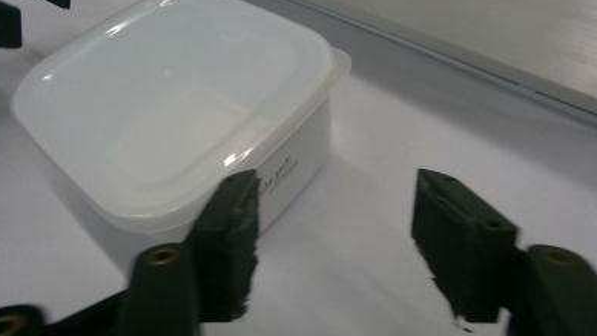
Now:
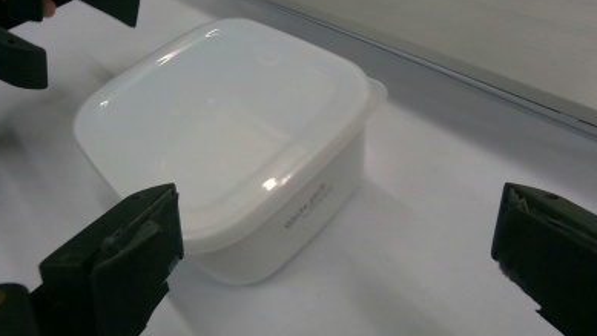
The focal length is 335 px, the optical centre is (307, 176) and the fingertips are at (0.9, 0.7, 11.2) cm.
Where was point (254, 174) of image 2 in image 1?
[213, 149]
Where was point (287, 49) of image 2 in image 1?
[247, 19]
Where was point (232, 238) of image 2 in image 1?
[192, 215]
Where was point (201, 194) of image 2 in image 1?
[159, 170]
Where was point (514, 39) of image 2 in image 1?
[478, 13]
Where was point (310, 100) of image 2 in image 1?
[271, 71]
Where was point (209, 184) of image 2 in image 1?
[165, 161]
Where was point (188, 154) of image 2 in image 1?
[142, 130]
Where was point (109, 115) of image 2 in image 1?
[55, 91]
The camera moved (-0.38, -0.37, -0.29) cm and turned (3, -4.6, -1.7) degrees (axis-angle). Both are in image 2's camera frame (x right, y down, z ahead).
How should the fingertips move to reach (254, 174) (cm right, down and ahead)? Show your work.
Match in image 1: (213, 149)
Lens distortion: small
With the camera's turn undone = (213, 149) rotated by (-3, 4.6, 1.7) degrees = (242, 165)
Disparity in x = 242 - 254 = -12 px
Pixels from centre = 242 - 307 = -65 px
Depth = (focal length × move right - pixels from centre × move ahead) / disparity = (335 × (-0.38) - (-65) × (-0.29)) / (-12) = (-127.3 - 18.85) / (-12) = -146.15 / (-12) = 12.2 cm
Right of the camera = (x - centre x) × depth / focal length = (254 - 307) × 12.2 / 335 = -1.9 cm
Down from the camera = (y - centre y) × depth / focal length = (174 - 176) × 12.2 / 335 = -0.1 cm
From the fingertips = (right, down, depth) - fingertips = (-1.9, -0.1, 12.2) - (0.9, 0.7, 11.2) = (-2.8, -0.8, 1.0) cm
Is that point where the fingertips would close? maybe
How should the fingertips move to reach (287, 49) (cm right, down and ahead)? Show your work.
Match in image 1: (247, 19)
Lens distortion: small
With the camera's turn undone = (247, 19) rotated by (-3, 4.6, 1.7) degrees = (280, 40)
Disparity in y = 40 - 49 = -9 px, too small to triangulate
Estimated depth ≈ 16.6 cm
Right of the camera = (x - centre x) × depth / focal length = (287 - 307) × 16.6 / 335 = -1.0 cm
Down from the camera = (y - centre y) × depth / focal length = (49 - 176) × 16.6 / 335 = -6.3 cm
From the fingertips = (right, down, depth) - fingertips = (-1.0, -6.3, 16.6) - (0.9, 0.7, 11.2) = (-1.9, -7.0, 5.4) cm
Is that point where the fingertips would close? no
